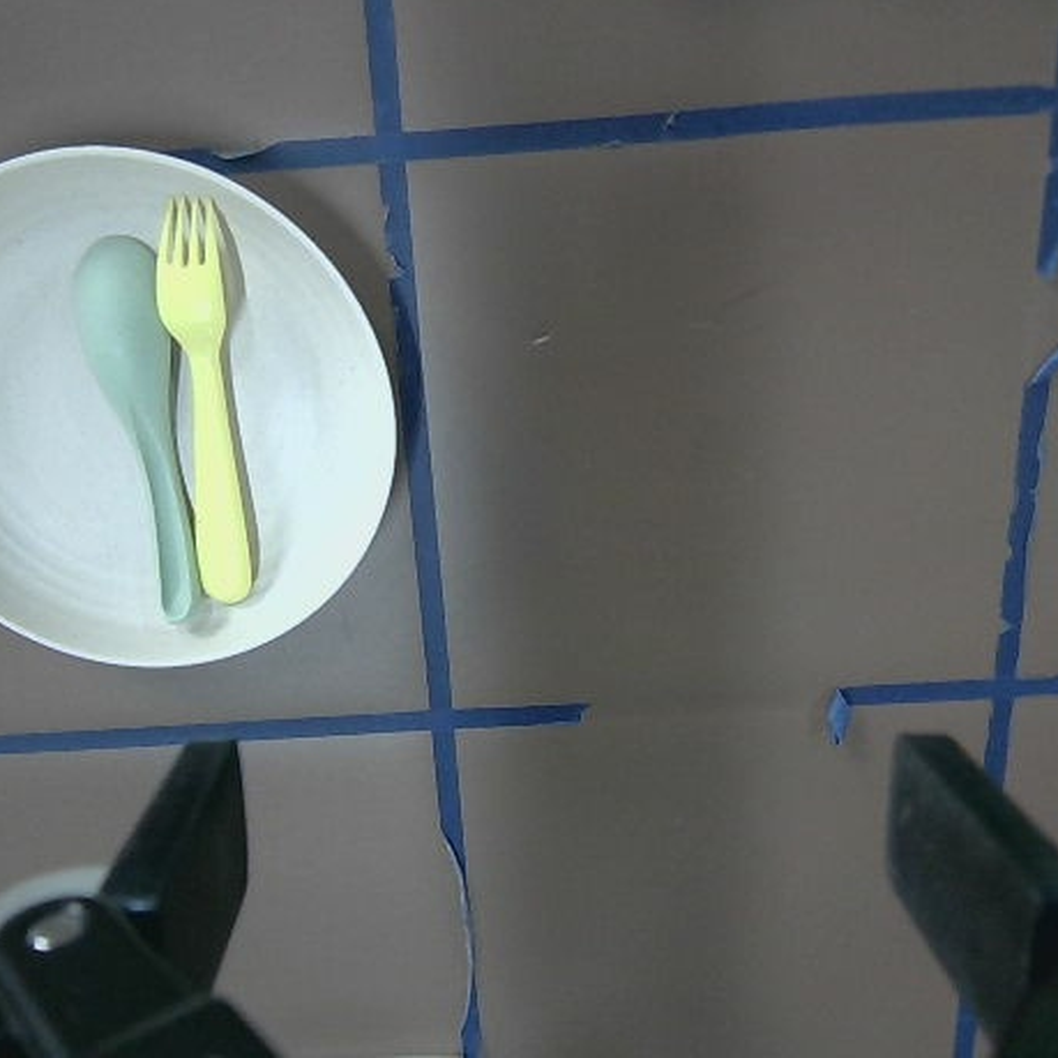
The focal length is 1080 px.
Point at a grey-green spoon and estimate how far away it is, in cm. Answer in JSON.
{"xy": [127, 344], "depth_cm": 39.7}
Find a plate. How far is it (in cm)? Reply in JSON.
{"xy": [3, 464], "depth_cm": 42.5}
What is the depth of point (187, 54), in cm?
37.8
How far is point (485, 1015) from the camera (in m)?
0.52
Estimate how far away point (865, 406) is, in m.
0.42
